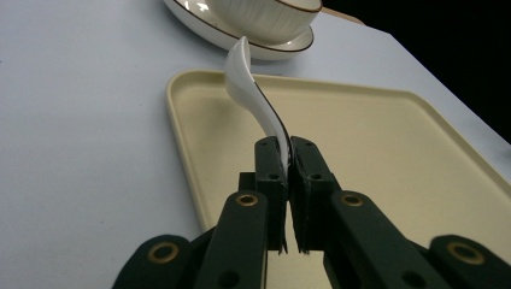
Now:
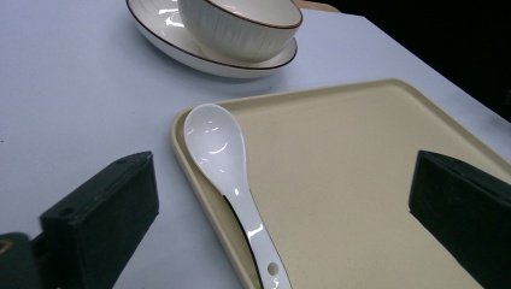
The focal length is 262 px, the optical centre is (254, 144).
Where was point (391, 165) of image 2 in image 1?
[390, 170]
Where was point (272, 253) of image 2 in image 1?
hidden
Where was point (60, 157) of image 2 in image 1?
[53, 89]
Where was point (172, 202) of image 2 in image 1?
[154, 153]
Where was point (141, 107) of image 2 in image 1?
[145, 64]
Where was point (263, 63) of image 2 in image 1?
[276, 46]
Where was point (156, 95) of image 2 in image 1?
[162, 57]
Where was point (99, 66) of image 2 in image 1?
[112, 21]
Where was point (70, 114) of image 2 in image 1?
[72, 55]
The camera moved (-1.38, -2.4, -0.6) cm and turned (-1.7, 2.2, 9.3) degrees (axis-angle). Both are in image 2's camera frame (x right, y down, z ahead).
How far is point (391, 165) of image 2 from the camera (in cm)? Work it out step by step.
In image 1: (390, 170)
Lens distortion: small
Without the rotation = (390, 170) rotated by (1.7, -2.2, -9.3) degrees = (379, 141)
Disparity in y = 141 − 165 = -24 px
Pixels from centre = 141 − 144 = -3 px
Depth = (focal length × move down − pixels from centre × move ahead) ÷ disparity = (262 × (-2.4) − (-3) × (-0.6)) ÷ (-24) = (-628.8 − 1.8) ÷ (-24) = -630.6 ÷ (-24) = 26.3 cm
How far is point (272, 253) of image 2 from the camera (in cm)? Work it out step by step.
In image 1: hidden, so can't triangulate
Estimated depth ≈ 14.3 cm
